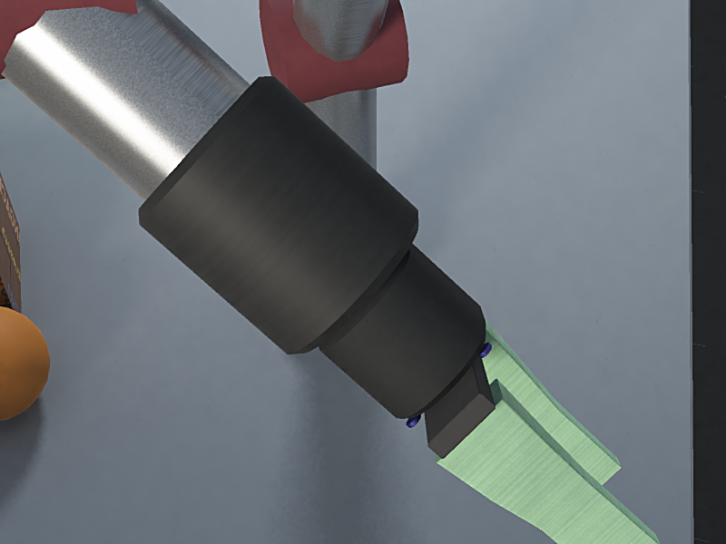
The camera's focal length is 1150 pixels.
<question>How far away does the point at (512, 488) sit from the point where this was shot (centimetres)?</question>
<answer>about 30.9 cm</answer>
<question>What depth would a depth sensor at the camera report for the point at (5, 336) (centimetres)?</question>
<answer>about 63.8 cm</answer>
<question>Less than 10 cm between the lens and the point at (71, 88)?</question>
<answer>nope</answer>
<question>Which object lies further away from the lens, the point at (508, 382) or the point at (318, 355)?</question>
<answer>the point at (318, 355)</answer>
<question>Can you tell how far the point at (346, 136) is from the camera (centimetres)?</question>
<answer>about 61.0 cm</answer>
